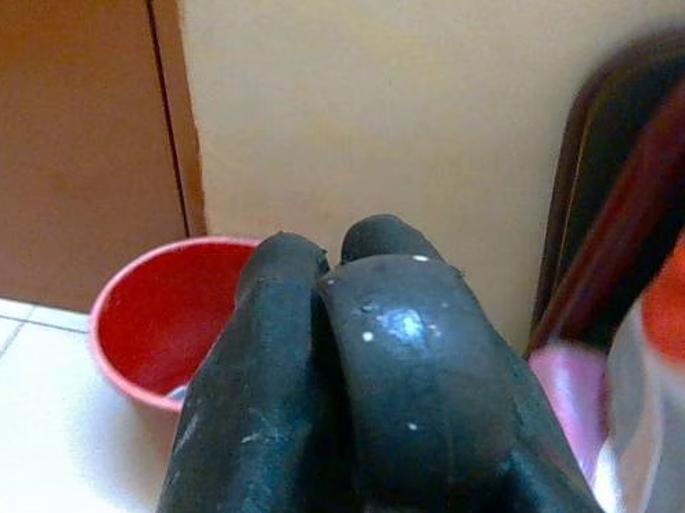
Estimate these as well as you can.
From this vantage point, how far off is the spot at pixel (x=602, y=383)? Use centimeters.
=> 53.1 centimeters
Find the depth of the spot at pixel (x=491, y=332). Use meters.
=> 0.066 meters
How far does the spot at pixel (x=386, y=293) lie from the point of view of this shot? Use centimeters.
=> 6.0 centimeters
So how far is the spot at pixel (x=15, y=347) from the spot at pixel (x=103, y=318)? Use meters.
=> 0.387 meters
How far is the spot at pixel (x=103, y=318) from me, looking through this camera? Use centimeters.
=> 68.1 centimeters
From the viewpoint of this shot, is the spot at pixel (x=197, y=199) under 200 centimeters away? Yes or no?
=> yes
